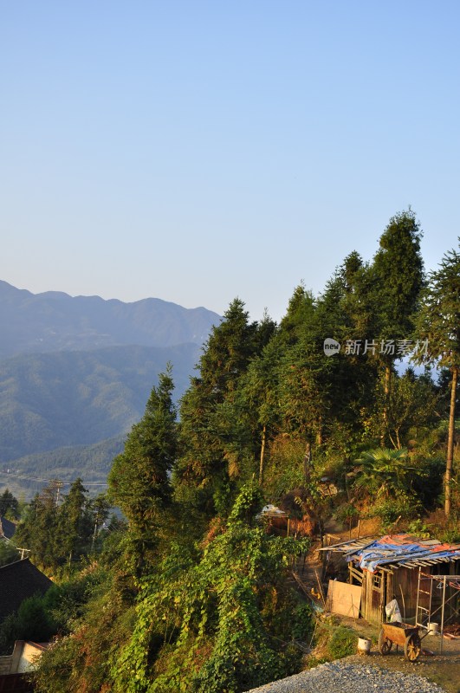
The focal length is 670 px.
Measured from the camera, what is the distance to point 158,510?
69.6 feet

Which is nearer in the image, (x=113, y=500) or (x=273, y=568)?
(x=273, y=568)

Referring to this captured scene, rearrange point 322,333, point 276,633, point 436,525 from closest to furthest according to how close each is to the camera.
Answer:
point 276,633 < point 436,525 < point 322,333

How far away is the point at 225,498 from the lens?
24031 millimetres

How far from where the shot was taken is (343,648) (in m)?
15.5

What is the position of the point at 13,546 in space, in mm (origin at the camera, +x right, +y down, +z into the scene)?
(-20879, 19251, 64688)

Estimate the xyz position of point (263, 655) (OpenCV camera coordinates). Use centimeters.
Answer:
(77, 703, 1527)

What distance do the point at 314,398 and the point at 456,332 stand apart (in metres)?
5.46

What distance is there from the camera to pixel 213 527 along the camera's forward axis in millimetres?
22703

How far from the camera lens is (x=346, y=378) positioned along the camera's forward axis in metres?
25.0

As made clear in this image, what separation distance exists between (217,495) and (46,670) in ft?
25.4

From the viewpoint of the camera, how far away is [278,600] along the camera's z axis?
703 inches

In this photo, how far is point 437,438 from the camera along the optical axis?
96.6ft

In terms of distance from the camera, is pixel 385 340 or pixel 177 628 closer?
pixel 177 628

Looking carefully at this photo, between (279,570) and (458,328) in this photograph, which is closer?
(279,570)

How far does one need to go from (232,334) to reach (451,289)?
13482 millimetres

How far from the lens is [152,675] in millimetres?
17047

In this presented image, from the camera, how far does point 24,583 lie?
3744cm

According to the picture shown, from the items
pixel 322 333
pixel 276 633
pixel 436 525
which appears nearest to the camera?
pixel 276 633

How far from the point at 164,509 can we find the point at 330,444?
29.4 feet

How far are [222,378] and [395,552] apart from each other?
16.6 metres

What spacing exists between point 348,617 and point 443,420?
625 inches

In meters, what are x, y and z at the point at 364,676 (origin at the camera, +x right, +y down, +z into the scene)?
(2.69, 6.61, 13.45)
